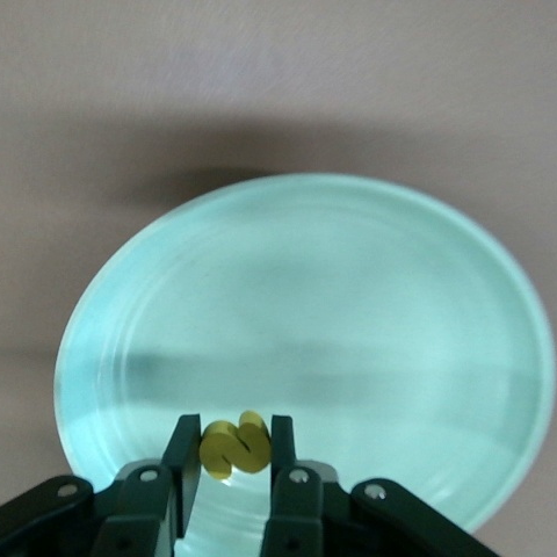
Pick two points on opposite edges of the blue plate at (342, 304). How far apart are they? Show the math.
Real size ≈ 19.7 cm
Opposite edges: (73, 316), (554, 368)
Apparent size = sqrt((554 - 73)^2 + (368 - 316)^2) = 484 px
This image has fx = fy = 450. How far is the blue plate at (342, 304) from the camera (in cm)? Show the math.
Distance = focal length * real size / apparent size = 450 * 19.7 / 484 = 18.3 cm
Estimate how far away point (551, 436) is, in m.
0.217
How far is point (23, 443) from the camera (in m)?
0.217
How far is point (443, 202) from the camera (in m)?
0.178
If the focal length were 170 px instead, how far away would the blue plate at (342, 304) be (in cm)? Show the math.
Distance = focal length * real size / apparent size = 170 * 19.7 / 484 = 6.9 cm
